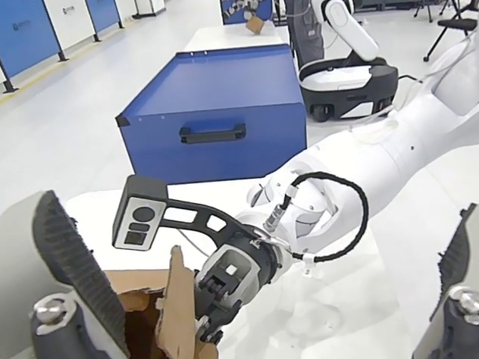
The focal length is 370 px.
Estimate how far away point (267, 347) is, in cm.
43.7
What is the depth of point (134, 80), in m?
3.90
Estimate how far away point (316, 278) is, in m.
0.52
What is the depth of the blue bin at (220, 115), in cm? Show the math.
Actual size ≈ 40.0 cm
Edges: (118, 124), (303, 107)
Size in the image = √((303 - 118)² + (124 - 107)²) = 186 px
Distance = focal length × actual size / size in the image = 370 × 40.0 / 186 = 79.6 cm
